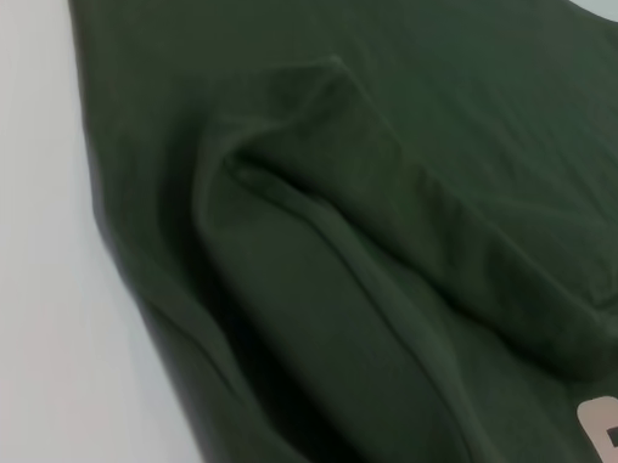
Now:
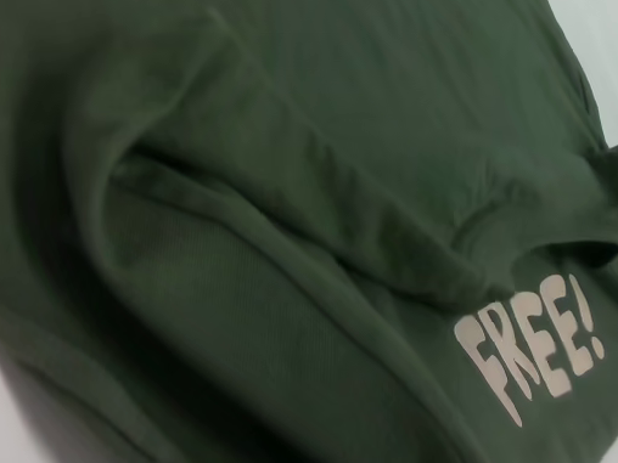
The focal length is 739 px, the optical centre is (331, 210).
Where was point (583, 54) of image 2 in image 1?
out of view
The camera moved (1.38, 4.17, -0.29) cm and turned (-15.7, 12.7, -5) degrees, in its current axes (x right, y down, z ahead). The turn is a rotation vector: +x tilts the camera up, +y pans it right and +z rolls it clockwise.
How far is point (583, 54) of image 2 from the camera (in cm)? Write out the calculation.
Match in image 1: out of view, so can't triangulate
Depth by eye ≈ 64.7 cm
